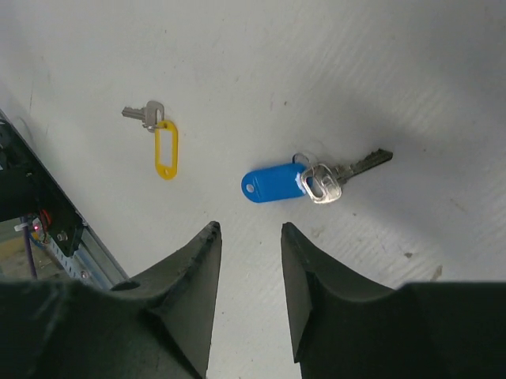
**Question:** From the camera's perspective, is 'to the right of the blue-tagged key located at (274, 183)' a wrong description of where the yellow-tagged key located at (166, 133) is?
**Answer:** yes

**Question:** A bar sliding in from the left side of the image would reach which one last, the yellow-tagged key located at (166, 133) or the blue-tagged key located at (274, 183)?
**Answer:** the blue-tagged key

